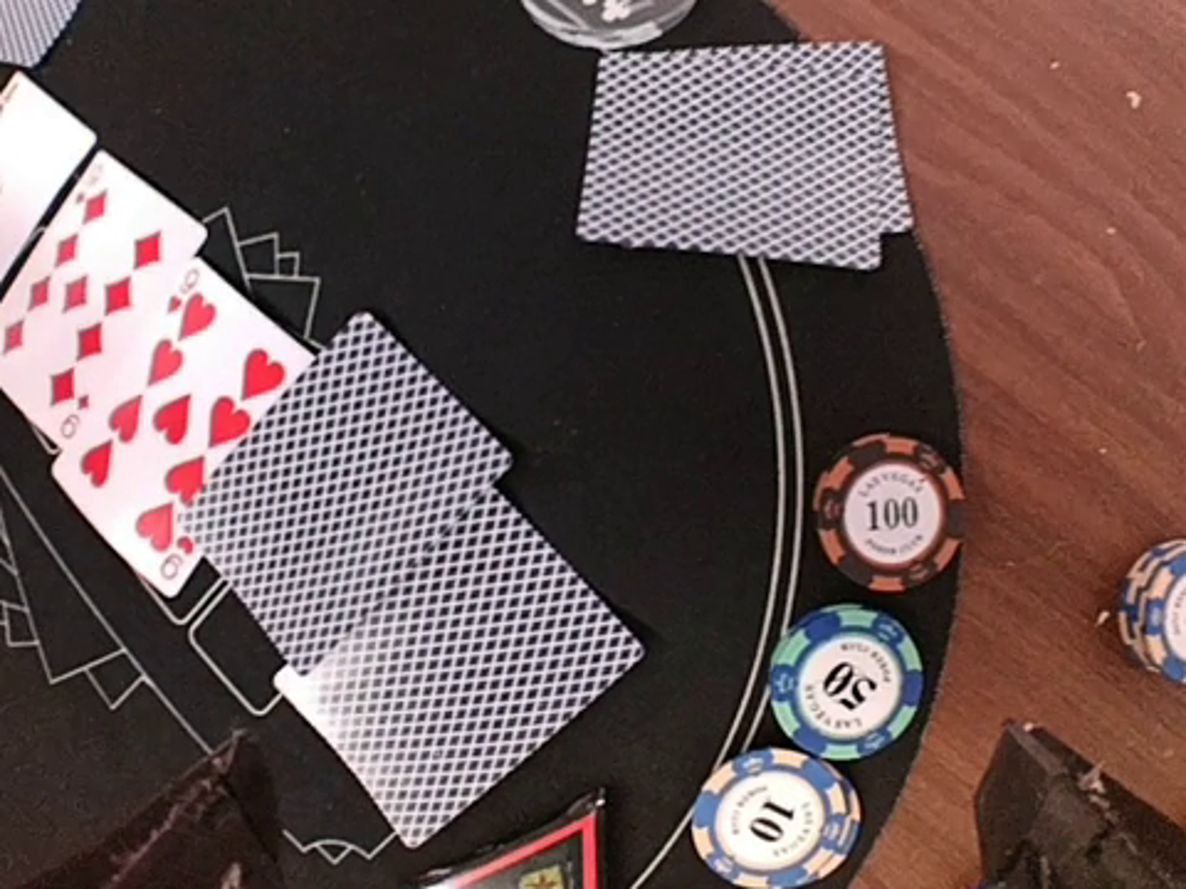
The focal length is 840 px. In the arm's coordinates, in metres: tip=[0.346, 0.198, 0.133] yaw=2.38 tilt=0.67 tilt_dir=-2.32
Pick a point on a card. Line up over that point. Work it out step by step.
Card: pixel (1, 188)
Where the gripper would land: (644, 674)
Gap right in the image ~ -0.228 m
Gap up in the image ~ 0.150 m
Image right, in the arm's axes = (cos(yaw), sin(yaw)) = (cos(2.38), sin(2.38)) = (-0.724, 0.690)
Image up, in the arm's axes = (-sin(yaw), cos(yaw)) = (-0.690, -0.724)
Move = gap right * image right + gap up * image up = -0.228 * (-0.724, 0.690) + 0.150 * (-0.690, -0.724) = (0.062, -0.266) m
Goal = tip + move = (0.346, 0.198) + (0.062, -0.266) = (0.408, -0.068) m
Length of the move = sqrt(0.062**2 + (-0.266)**2) = 0.273 m
Lined up before the move (within 0.02 m)? 0.273 >= 0.02, so no
